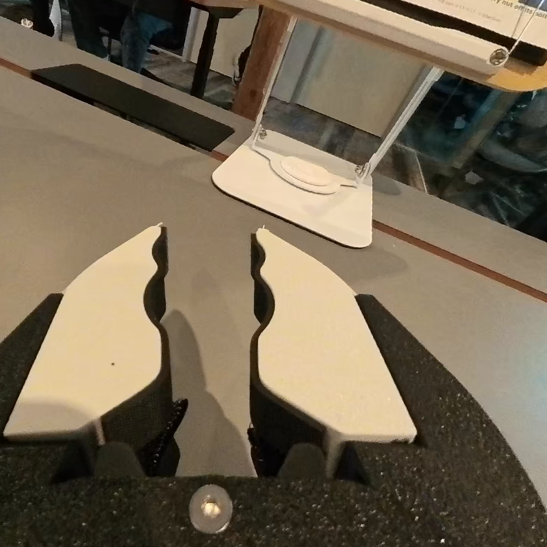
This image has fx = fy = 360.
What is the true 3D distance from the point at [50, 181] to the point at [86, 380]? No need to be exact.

25 centimeters

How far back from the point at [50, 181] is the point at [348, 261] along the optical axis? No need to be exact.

8 centimeters

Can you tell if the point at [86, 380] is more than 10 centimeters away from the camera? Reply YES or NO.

NO

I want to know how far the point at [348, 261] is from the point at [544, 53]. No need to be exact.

23 centimeters

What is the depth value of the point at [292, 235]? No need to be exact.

33 centimeters

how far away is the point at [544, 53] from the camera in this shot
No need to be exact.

34 centimeters

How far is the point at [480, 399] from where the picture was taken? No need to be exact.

26 centimeters

